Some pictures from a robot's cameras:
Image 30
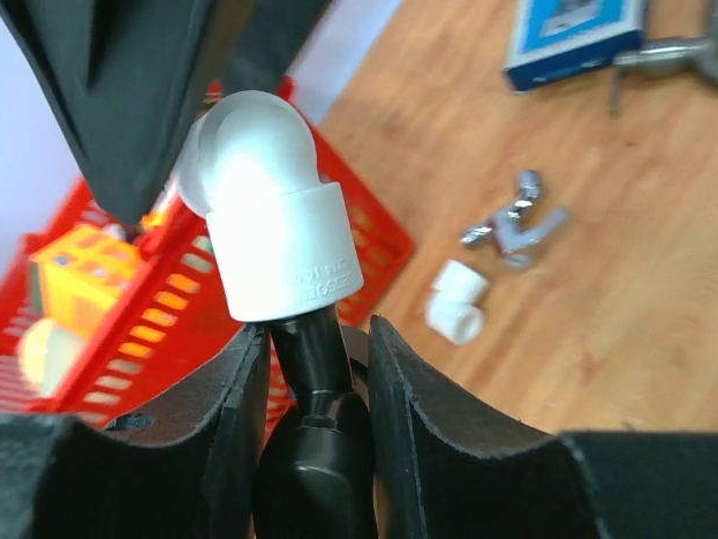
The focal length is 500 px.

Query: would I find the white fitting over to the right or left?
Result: left
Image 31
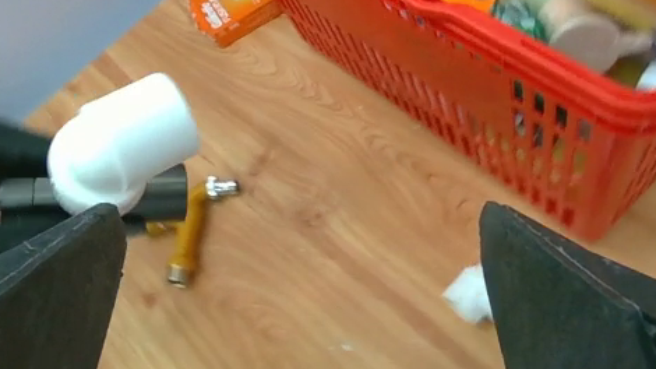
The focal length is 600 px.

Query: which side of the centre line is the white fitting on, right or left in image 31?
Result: left
